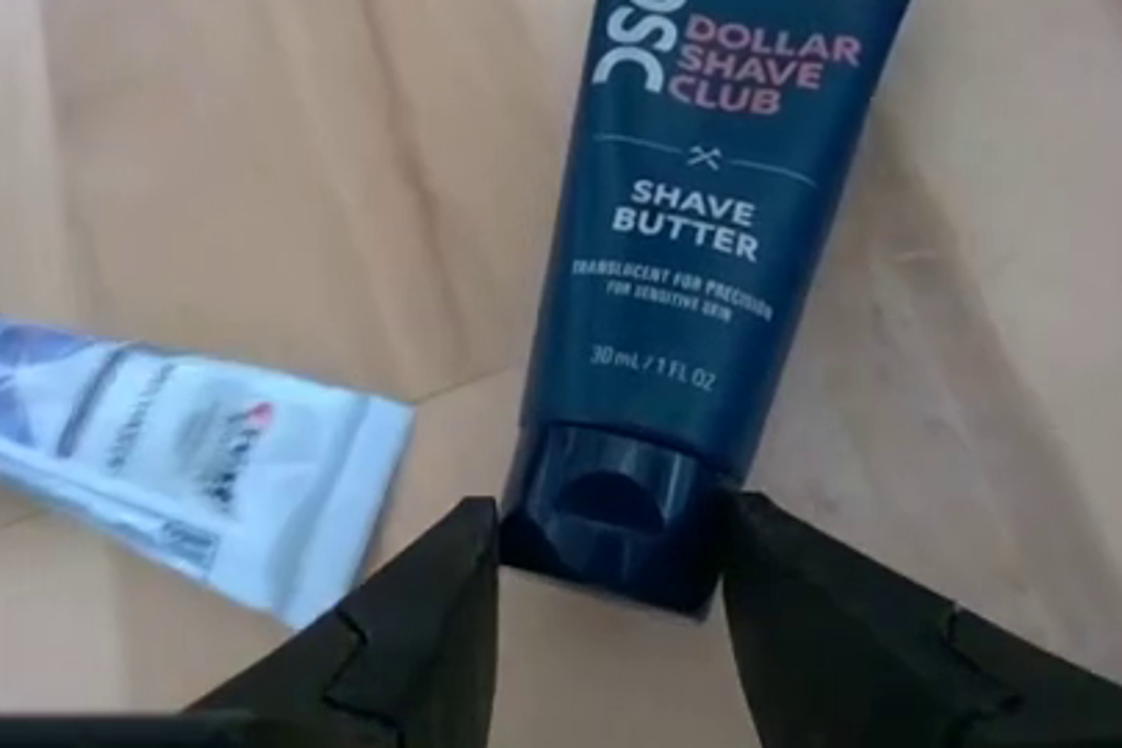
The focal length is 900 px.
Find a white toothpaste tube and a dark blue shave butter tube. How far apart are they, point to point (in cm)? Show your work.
White toothpaste tube: at (223, 458), depth ≈ 13.5 cm
Dark blue shave butter tube: at (746, 12), depth ≈ 12.2 cm
Gap in the image plane ≈ 9.8 cm
Depth gap = 13.5 - 12.2 = 1.3 cm
Straight-line distance = √(gap in the image plane² + depth gap²) = √(9.8² + 1.3²) = 9.9 cm
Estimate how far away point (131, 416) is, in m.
0.135
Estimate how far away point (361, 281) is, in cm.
14.7
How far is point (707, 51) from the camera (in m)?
0.120
